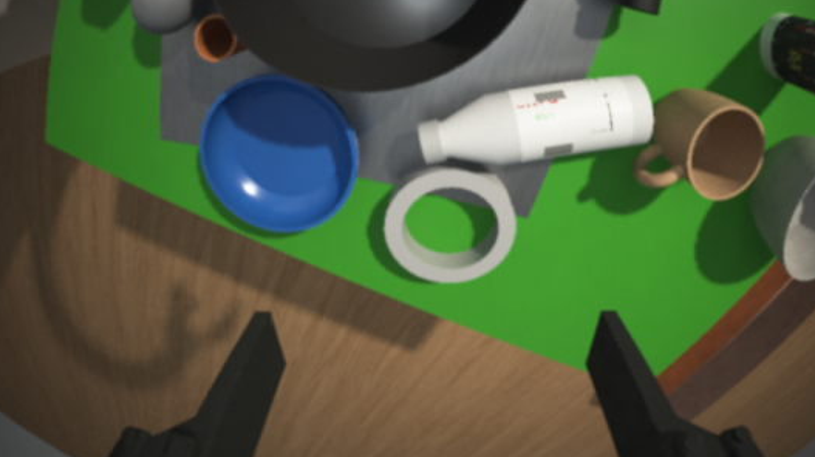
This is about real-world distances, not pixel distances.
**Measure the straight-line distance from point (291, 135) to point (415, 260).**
6 in

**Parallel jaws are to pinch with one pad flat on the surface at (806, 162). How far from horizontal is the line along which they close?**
4°

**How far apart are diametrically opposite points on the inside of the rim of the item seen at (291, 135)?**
5 in

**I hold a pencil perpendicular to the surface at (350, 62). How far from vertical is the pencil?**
76°

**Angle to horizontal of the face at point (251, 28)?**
86°

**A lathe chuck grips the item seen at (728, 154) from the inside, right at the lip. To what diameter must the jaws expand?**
3 in

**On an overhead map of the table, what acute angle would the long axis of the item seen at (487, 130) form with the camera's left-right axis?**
15°

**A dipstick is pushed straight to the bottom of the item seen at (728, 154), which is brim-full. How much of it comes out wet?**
3 in

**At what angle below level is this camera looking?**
59°

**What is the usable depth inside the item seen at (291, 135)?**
1 in

